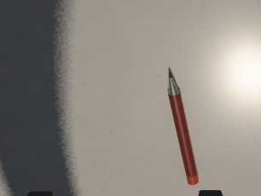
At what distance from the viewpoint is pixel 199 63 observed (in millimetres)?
236

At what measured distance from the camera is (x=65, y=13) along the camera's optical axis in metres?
0.242

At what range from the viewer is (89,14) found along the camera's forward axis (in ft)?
0.781

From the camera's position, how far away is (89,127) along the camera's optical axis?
10.98 inches

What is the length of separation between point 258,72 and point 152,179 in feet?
0.406

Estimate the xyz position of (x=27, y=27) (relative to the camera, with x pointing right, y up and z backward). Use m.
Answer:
(-0.074, 0.051, -0.253)

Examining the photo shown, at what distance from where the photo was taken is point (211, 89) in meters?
0.243

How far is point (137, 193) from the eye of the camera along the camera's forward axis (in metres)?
0.298

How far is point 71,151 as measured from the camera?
0.961 feet

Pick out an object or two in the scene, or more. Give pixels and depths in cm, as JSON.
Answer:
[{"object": "pen", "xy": [182, 132], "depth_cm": 25.3}]

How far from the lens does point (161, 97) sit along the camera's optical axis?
0.835 feet

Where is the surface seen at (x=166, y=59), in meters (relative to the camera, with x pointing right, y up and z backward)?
(0.025, 0.027, -0.240)
